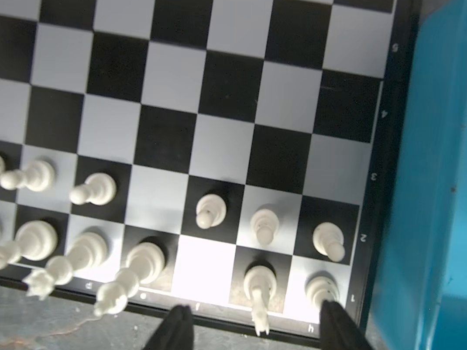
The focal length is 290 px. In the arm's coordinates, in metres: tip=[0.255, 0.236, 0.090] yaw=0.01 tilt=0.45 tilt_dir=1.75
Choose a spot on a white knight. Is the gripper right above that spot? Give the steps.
White knight: pixel (259, 283)
Spot straight below the gripper: (261, 245)
Gap right in the image ≈ 0.000 m
Gap up in the image ≈ -0.014 m
Image right, in the arm's axes = (cos(yaw), sin(yaw)) = (cos(0.01), sin(0.01)) = (1.000, 0.010)
Image up, in the arm's axes = (-sin(yaw), cos(yaw)) = (-0.010, 1.000)
Move = gap right × image right + gap up × image up = 0.000 × (1.000, 0.010) + (-0.014) × (-0.010, 1.000) = (0.000, -0.014) m
Goal = tip + move = (0.255, 0.236) + (0.000, -0.014) = (0.255, 0.222) m
Distance to move = √(0.000² + (-0.014)²) = 0.014 m
Lined up (within 0.02 m)? 0.014 < 0.02, so yes
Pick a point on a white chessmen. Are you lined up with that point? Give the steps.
White chessmen: pixel (93, 189)
Spot straight below the gripper: (261, 245)
Gap right in the image ≈ -0.087 m
Gap up in the image ≈ 0.030 m
Image right, in the arm's axes = (cos(yaw), sin(yaw)) = (cos(0.01), sin(0.01)) = (1.000, 0.010)
Image up, in the arm's axes = (-sin(yaw), cos(yaw)) = (-0.010, 1.000)
Move = gap right × image right + gap up × image up = -0.087 × (1.000, 0.010) + 0.030 × (-0.010, 1.000) = (-0.087, 0.029) m
Goal = tip + move = (0.255, 0.236) + (-0.087, 0.029) = (0.168, 0.265) m
Distance to move = √((-0.087)² + 0.029²) = 0.092 m
Lined up (within 0.02 m)? 0.092 ≥ 0.02, so no
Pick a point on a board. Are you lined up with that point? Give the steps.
Board: pixel (163, 47)
Spot straight below the gripper: (261, 245)
Gap right in the image ≈ -0.053 m
Gap up in the image ≈ 0.101 m
Image right, in the arm's axes = (cos(yaw), sin(yaw)) = (cos(0.01), sin(0.01)) = (1.000, 0.010)
Image up, in the arm's axes = (-sin(yaw), cos(yaw)) = (-0.010, 1.000)
Move = gap right × image right + gap up × image up = -0.053 × (1.000, 0.010) + 0.101 × (-0.010, 1.000) = (-0.054, 0.100) m
Goal = tip + move = (0.255, 0.236) + (-0.054, 0.100) = (0.201, 0.336) m
Distance to move = √((-0.054)² + 0.100²) = 0.114 m
Lined up (within 0.02 m)? 0.114 ≥ 0.02, so no
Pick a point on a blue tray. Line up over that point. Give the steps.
Blue tray: pixel (436, 71)
Spot straight below the gripper: (261, 245)
Gap right in the image ≈ 0.080 m
Gap up in the image ≈ 0.082 m
Image right, in the arm's axes = (cos(yaw), sin(yaw)) = (cos(0.01), sin(0.01)) = (1.000, 0.010)
Image up, in the arm's axes = (-sin(yaw), cos(yaw)) = (-0.010, 1.000)
Move = gap right × image right + gap up × image up = 0.080 × (1.000, 0.010) + 0.082 × (-0.010, 1.000) = (0.079, 0.083) m
Goal = tip + move = (0.255, 0.236) + (0.079, 0.083) = (0.334, 0.319) m
Distance to move = √(0.079² + 0.083²) = 0.115 m
Lined up before moving (within 0.02 m)? 0.115 ≥ 0.02, so no
